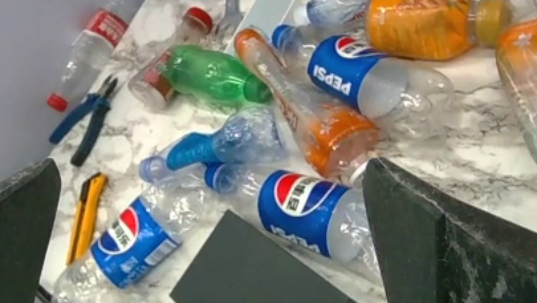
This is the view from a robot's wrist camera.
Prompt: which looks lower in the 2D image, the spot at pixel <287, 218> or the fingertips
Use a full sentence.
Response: In the 2D image, the spot at pixel <287, 218> appears lower than the fingertips.

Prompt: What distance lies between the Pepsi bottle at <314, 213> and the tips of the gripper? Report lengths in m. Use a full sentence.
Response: Distance from the claw tips to the Pepsi bottle at <314, 213> is estimated at 0.271 metres.

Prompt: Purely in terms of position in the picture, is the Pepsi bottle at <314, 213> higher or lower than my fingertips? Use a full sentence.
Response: In the picture, the Pepsi bottle at <314, 213> appears lower than the fingertips.

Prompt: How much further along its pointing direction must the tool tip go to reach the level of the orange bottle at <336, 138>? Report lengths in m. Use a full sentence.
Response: Only counting the approach direction, the orange bottle at <336, 138> is forward of the fingertip plane by 0.179 metres.

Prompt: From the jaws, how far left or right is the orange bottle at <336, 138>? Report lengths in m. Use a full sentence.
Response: Taken left-right from the claw, the orange bottle at <336, 138> is located 0.096 metres to the right.

